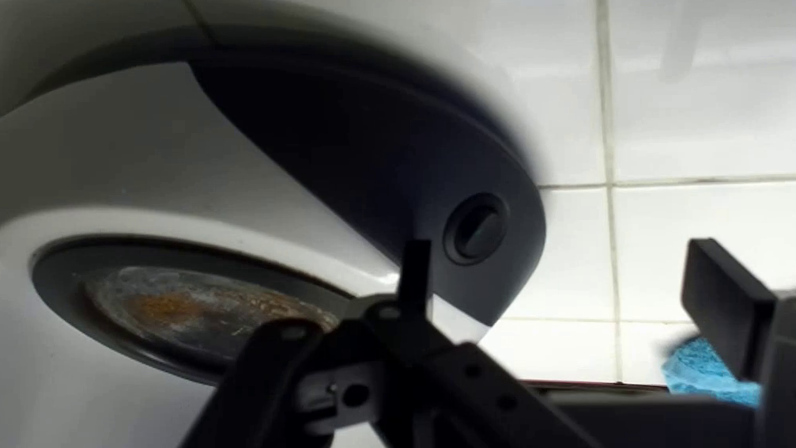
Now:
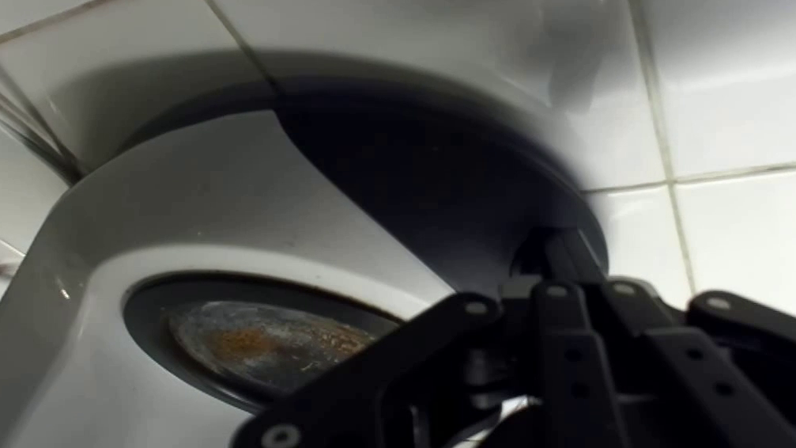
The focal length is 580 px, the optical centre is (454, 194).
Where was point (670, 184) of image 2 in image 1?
[609, 186]
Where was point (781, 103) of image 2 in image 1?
[718, 126]
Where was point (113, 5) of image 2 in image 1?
out of view
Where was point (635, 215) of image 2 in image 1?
[574, 211]
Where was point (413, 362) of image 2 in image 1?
on the gripper
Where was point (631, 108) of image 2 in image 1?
[585, 118]
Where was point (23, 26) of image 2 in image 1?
out of view
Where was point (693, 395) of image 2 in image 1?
on the gripper
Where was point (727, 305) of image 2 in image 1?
on the gripper
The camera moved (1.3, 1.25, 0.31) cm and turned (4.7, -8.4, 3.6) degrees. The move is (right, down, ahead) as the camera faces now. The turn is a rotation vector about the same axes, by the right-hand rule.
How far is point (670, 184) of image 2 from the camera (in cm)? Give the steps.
Same point in image 1: (609, 186)
Lens distortion: small
Without the rotation = (609, 186) rotated by (-4.7, 8.4, -3.6) degrees = (706, 221)
Parallax in y = 221 - 184 = 37 px
Pixels from centre = 221 - 194 = 27 px
Depth = (focal length * move down - pixels from centre * move ahead) / parallax = (580 * 1.25 - 27 * 0.31) / 37 = (725 - 8.37) / 37 = 716.63 / 37 = 19.4 cm
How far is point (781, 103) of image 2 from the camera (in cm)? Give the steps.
Same point in image 1: (718, 126)
Lens distortion: small
Without the rotation = (718, 126) rotated by (-4.7, 8.4, -3.6) degrees = (822, 150)
Parallax in y = 150 - 103 = 47 px
Pixels from centre = 150 - 194 = -44 px
Depth = (focal length * move down - pixels from centre * move ahead) / parallax = (580 * 1.25 - (-44) * 0.31) / 47 = (725 - (-13.64)) / 47 = 738.64 / 47 = 15.7 cm
